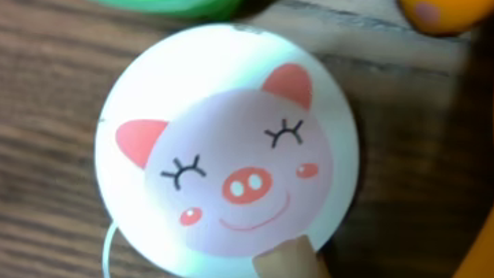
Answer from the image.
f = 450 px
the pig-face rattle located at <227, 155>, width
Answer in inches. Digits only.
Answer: 1.9
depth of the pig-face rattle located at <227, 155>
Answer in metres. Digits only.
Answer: 0.081
